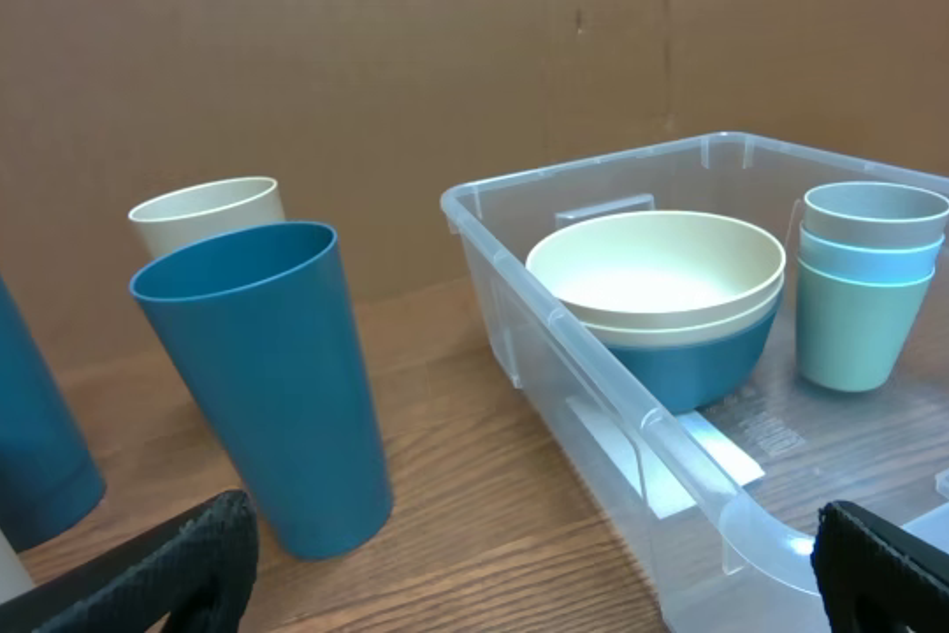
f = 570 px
Which way, right or left in the camera view, would the mint cup at pixel <856, 315> need to slide to close the horizontal gap with the dark blue tall cup at pixel <243, 298>?
A) right
B) left
Answer: B)
Does nudging the dark blue tall cup at pixel <243, 298> on its right side, as the camera sees it, move it closer or farther, relative to the mint cup at pixel <856, 315>?
A) closer
B) farther
Answer: B)
